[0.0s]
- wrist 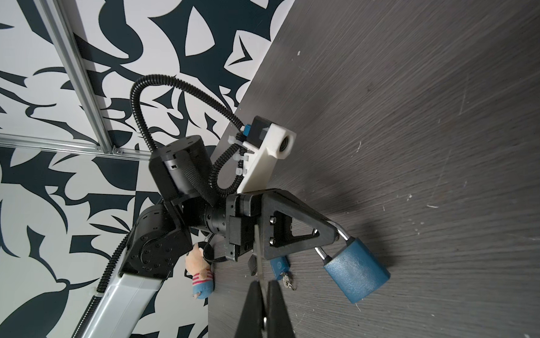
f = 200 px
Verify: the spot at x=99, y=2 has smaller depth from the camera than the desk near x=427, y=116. nope
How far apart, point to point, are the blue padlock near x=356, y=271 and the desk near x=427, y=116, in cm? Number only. 14.2
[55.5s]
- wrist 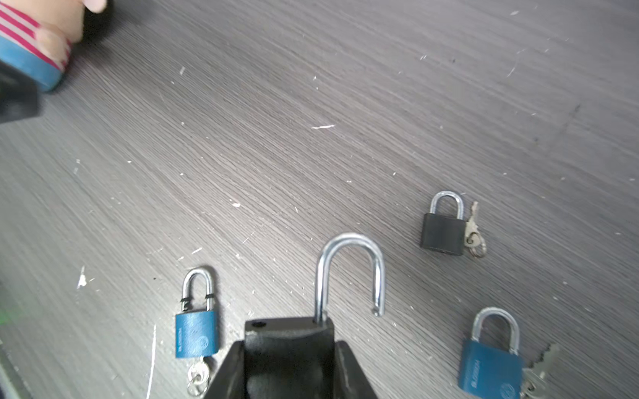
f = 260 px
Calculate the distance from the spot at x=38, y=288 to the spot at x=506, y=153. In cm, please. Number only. 48.6
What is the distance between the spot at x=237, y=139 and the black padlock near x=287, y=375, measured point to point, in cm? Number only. 23.9
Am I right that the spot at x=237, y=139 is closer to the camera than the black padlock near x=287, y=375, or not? nope
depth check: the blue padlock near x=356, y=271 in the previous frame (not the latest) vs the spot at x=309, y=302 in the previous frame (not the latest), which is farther spot at x=309, y=302 in the previous frame (not the latest)
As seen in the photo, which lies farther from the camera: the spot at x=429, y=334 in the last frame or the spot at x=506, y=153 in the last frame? spot at x=506, y=153 in the last frame
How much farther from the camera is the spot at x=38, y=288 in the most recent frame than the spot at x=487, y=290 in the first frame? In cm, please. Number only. 10.1
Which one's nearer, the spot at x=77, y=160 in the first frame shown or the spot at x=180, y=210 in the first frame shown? spot at x=180, y=210 in the first frame shown
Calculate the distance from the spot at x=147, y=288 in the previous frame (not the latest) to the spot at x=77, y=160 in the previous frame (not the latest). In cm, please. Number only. 82.0
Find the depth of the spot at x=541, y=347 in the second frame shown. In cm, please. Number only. 21.6
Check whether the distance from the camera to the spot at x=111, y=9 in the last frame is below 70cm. yep
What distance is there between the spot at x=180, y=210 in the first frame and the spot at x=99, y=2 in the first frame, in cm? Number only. 43.5
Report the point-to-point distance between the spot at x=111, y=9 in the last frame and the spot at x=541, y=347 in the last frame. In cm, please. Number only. 56.5
